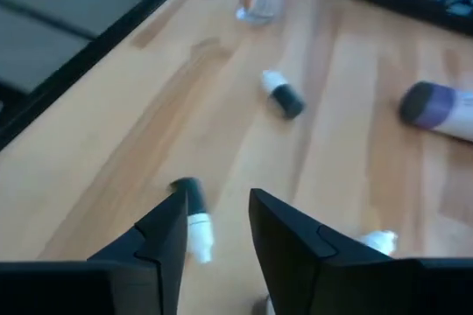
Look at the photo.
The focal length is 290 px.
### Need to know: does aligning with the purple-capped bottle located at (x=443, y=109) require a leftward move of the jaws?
nope

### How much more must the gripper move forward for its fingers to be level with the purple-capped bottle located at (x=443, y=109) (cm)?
about 12.4 centimeters

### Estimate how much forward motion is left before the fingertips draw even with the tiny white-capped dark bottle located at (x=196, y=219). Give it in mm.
about 38 millimeters

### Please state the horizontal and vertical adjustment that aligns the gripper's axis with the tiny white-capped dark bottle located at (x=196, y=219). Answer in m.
left: 0.011 meters, then down: 0.031 meters

